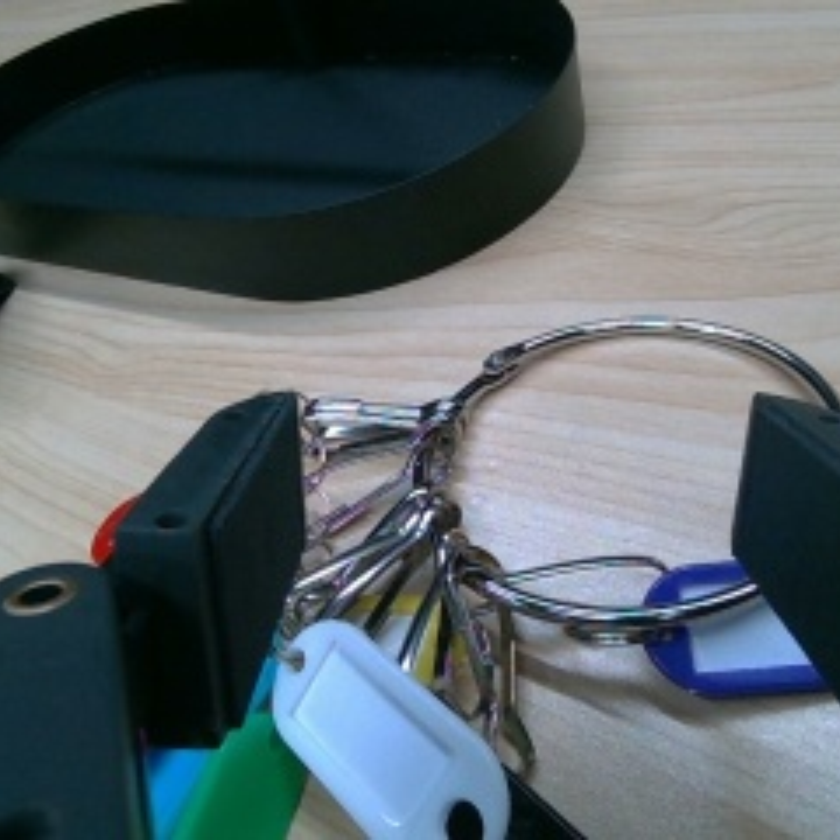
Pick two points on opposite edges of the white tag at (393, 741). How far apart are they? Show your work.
True span ≈ 2.1 cm
Edge pixels: (337, 798), (436, 699)
Apparent span = √((436 − 337)² + (798 − 699)²) = 140 px
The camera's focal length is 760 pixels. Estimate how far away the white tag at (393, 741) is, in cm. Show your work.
Distance from the camera = focal length × true span / apparent span = 760 × 2.1 / 140 = 11.4 cm
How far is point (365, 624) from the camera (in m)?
0.140
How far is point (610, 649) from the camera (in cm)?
13.5
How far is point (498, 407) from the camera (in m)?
0.180
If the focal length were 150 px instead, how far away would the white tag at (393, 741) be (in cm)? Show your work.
Distance from the camera = focal length × true span / apparent span = 150 × 2.1 / 140 = 2.2 cm
